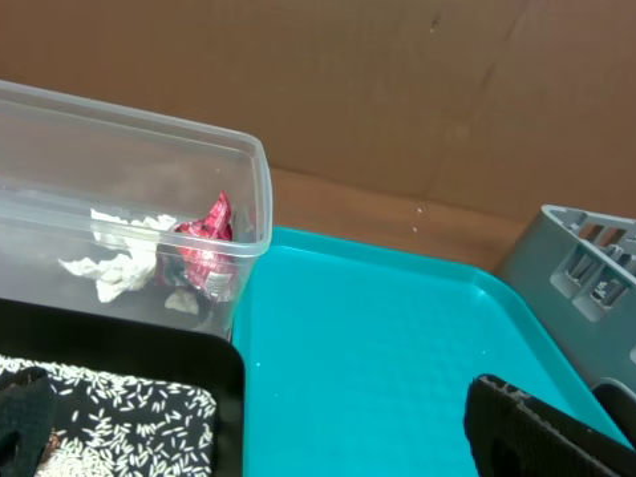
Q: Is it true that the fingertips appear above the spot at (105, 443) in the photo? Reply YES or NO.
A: YES
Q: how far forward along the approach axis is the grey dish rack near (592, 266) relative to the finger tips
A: approx. 283 millimeters
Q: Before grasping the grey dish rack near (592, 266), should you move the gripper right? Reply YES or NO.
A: YES
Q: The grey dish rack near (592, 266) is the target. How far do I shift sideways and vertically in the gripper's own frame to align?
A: right by 314 millimeters; down by 129 millimeters
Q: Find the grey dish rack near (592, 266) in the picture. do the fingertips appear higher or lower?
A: lower
